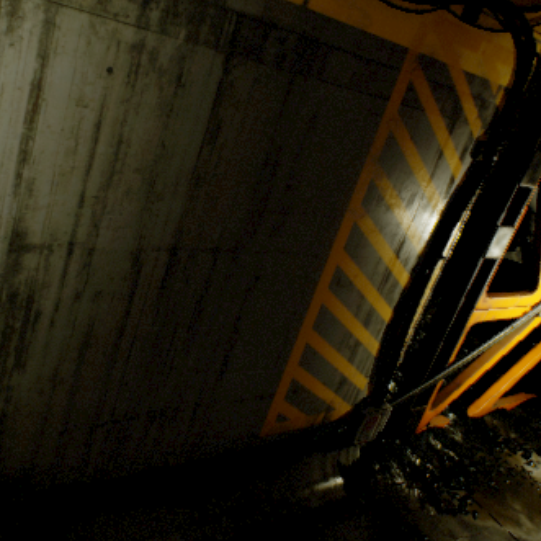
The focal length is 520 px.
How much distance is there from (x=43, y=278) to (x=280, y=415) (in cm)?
361

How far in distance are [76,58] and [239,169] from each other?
162 cm

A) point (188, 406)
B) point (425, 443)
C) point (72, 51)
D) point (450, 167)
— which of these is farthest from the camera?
point (425, 443)

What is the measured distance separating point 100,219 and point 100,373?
144cm

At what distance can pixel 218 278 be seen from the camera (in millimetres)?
4678

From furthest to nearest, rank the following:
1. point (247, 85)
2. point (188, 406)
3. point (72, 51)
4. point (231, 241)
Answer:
1. point (188, 406)
2. point (231, 241)
3. point (247, 85)
4. point (72, 51)

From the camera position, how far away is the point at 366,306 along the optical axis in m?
6.36

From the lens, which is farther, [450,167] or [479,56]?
[450,167]

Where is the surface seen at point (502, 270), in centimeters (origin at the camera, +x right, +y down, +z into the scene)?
(501, -9, 1251)

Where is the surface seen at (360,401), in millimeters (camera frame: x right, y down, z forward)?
(1108, 1661, 7367)

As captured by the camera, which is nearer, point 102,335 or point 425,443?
point 102,335

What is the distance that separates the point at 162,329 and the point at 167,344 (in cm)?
19

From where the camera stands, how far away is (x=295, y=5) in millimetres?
3763

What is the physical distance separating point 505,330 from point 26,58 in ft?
27.1

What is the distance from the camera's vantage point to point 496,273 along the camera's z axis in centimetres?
1248

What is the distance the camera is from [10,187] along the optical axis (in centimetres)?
313

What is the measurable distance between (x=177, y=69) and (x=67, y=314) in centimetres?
201

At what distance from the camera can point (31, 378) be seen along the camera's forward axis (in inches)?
156

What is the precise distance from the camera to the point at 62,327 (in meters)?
3.92

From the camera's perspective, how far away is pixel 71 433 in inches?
178

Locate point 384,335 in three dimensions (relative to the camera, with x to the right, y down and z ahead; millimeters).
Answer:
(1361, 770, 6932)

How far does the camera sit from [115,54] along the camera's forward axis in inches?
123
